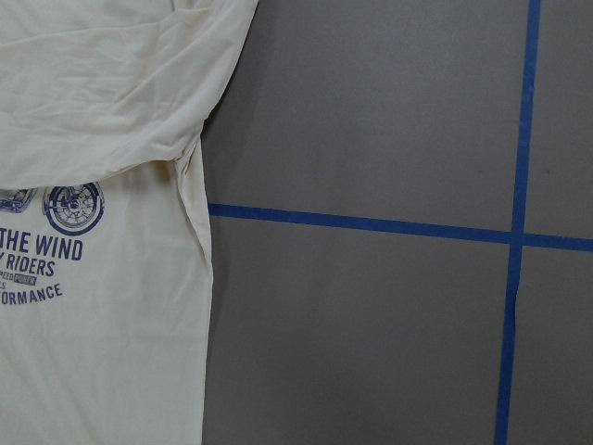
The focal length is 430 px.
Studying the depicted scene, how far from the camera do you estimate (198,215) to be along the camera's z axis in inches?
13.62

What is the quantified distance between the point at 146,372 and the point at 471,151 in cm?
32.0

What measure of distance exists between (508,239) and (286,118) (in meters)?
0.207

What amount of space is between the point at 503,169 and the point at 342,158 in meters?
0.132

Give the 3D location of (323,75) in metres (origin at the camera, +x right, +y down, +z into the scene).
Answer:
(0.022, -0.122, 0.360)

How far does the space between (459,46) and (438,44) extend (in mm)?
17

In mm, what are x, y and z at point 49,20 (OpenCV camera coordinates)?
(-214, -173, 369)

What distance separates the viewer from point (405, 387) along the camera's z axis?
34.3 centimetres

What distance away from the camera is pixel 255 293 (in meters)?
0.351

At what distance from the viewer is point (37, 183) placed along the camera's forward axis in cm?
34.5

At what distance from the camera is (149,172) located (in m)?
0.354

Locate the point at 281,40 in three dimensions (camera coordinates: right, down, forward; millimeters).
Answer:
(-14, -153, 362)

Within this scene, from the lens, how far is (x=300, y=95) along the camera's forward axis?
1.179 feet

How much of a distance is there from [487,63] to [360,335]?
248mm

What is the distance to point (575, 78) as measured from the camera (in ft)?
1.160

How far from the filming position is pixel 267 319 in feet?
1.146

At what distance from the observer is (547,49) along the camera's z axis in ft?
1.167

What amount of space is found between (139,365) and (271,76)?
26.1 cm
